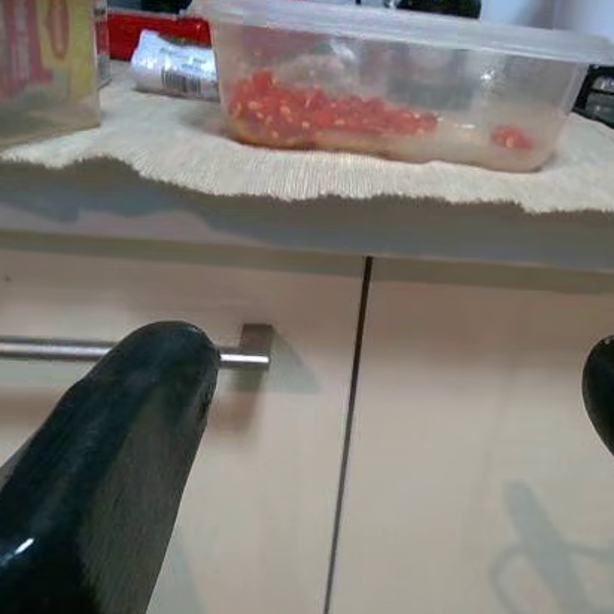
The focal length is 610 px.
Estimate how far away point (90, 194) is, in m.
0.236
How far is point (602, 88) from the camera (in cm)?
54.0
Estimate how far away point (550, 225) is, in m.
0.260
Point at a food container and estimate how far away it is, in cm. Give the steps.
Location: (359, 79)
Edges: (217, 65), (571, 105)
Apparent span = √((571 - 217)² + (105 - 65)²) = 356 px
True span ≈ 15.7 cm
Depth = focal length × true span / apparent span = 610 × 15.7 / 356 = 26.9 cm
